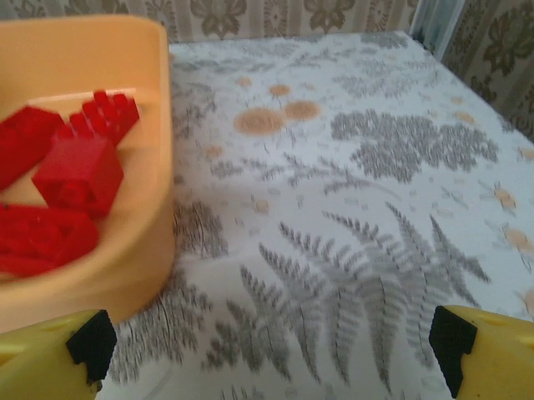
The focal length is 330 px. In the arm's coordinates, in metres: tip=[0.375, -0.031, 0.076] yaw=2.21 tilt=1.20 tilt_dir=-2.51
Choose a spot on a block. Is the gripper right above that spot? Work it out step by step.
Block: pixel (108, 116)
Going straight down, the gripper lands at: (272, 386)
Gap right in the image ≈ -0.118 m
Gap up in the image ≈ 0.173 m
Image right, in the arm's axes = (cos(yaw), sin(yaw)) = (cos(2.21), sin(2.21)) = (-0.597, 0.803)
Image up, in the arm's axes = (-sin(yaw), cos(yaw)) = (-0.803, -0.597)
Move = gap right × image right + gap up × image up = -0.118 × (-0.597, 0.803) + 0.173 × (-0.803, -0.597) = (-0.068, -0.198) m
New position = tip + move = (0.375, -0.031) + (-0.068, -0.198) = (0.307, -0.229) m
Distance to move = √((-0.068)² + (-0.198)²) = 0.209 m
Lined up (within 0.02 m)? 0.209 ≥ 0.02, so no
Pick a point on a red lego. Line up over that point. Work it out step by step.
Red lego: pixel (78, 177)
Going straight down, the gripper lands at: (272, 386)
Gap right in the image ≈ -0.106 m
Gap up in the image ≈ 0.097 m
Image right, in the arm's axes = (cos(yaw), sin(yaw)) = (cos(2.21), sin(2.21)) = (-0.597, 0.803)
Image up, in the arm's axes = (-sin(yaw), cos(yaw)) = (-0.803, -0.597)
Move = gap right × image right + gap up × image up = -0.106 × (-0.597, 0.803) + 0.097 × (-0.803, -0.597) = (-0.015, -0.143) m
New position = tip + move = (0.375, -0.031) + (-0.015, -0.143) = (0.360, -0.174) m
Distance to move = √((-0.015)² + (-0.143)²) = 0.144 m
Lined up before the move (within 0.02 m)? 0.144 ≥ 0.02, so no
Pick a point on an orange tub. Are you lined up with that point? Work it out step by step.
Orange tub: pixel (54, 60)
Going straight down, the gripper lands at: (272, 386)
Gap right in the image ≈ -0.173 m
Gap up in the image ≈ 0.225 m
Image right, in the arm's axes = (cos(yaw), sin(yaw)) = (cos(2.21), sin(2.21)) = (-0.597, 0.803)
Image up, in the arm's axes = (-sin(yaw), cos(yaw)) = (-0.803, -0.597)
Move = gap right × image right + gap up × image up = -0.173 × (-0.597, 0.803) + 0.225 × (-0.803, -0.597) = (-0.077, -0.273) m
New position = tip + move = (0.375, -0.031) + (-0.077, -0.273) = (0.298, -0.304) m
Distance to move = √((-0.077)² + (-0.273)²) = 0.284 m
Lined up (within 0.02 m)? 0.284 ≥ 0.02, so no
